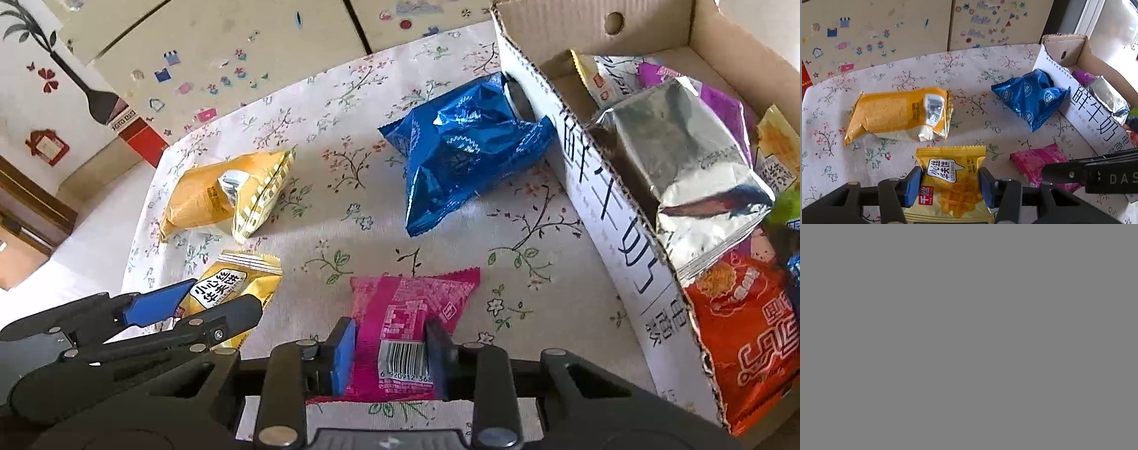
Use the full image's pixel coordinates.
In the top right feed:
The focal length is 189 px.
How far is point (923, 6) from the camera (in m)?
0.26
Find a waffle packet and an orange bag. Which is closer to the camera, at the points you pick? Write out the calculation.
Waffle packet: at (951, 181), depth: about 12.6 cm
Orange bag: at (900, 113), depth: about 18.0 cm
Comparison: 12.6 < 18.0
Closer: waffle packet
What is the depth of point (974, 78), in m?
0.29
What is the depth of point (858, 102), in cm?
19.5
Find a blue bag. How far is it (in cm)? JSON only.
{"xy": [1029, 97], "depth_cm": 21.9}
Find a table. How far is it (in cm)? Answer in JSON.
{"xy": [834, 148], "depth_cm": 19.1}
